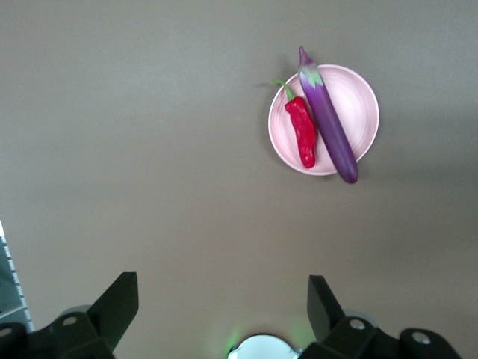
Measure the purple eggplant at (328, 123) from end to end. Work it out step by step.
Physical size ≈ 24.5 cm
Edges: (299, 53), (353, 183)
Size in the image = √((353 - 299)² + (183 - 53)²) = 141 px
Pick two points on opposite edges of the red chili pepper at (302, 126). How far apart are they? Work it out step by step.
Physical size ≈ 15.0 cm
Edges: (286, 84), (315, 161)
Size in the image = √((315 - 286)² + (161 - 84)²) = 82 px
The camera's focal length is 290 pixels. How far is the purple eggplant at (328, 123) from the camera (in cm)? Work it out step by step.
Distance = focal length · physical size / size in the image = 290 · 24.5 / 141 = 50.4 cm
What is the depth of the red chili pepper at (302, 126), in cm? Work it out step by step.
Distance = focal length · physical size / size in the image = 290 · 15.0 / 82 = 53.0 cm
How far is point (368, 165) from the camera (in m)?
0.57
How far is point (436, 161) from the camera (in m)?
0.55
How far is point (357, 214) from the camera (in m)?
0.60
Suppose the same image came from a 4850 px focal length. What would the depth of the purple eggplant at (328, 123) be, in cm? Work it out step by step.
Distance = focal length · physical size / size in the image = 4850 · 24.5 / 141 = 842.7 cm
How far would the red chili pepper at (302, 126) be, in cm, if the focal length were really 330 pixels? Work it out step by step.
Distance = focal length · physical size / size in the image = 330 · 15.0 / 82 = 60.4 cm
